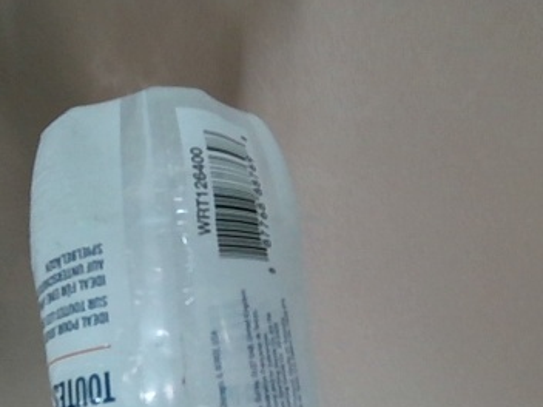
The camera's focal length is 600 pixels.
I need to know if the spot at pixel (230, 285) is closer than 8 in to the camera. Yes.
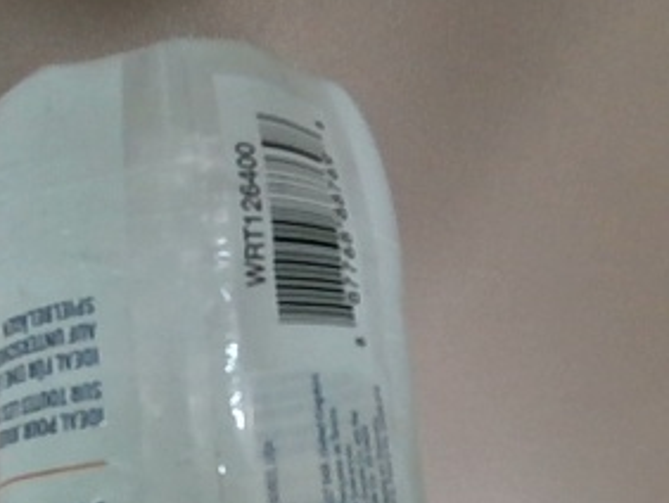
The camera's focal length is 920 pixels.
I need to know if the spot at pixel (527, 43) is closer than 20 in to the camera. Yes.
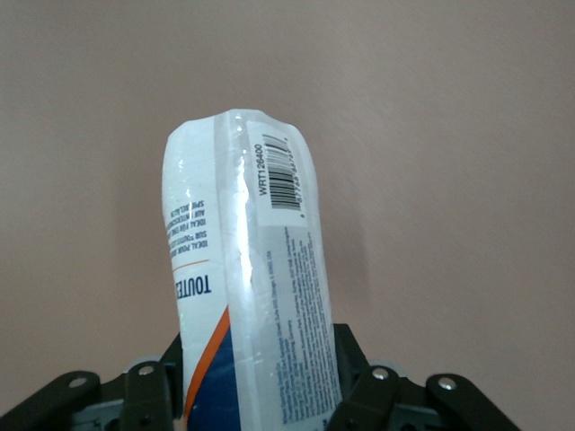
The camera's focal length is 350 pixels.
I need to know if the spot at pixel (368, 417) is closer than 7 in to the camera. Yes.
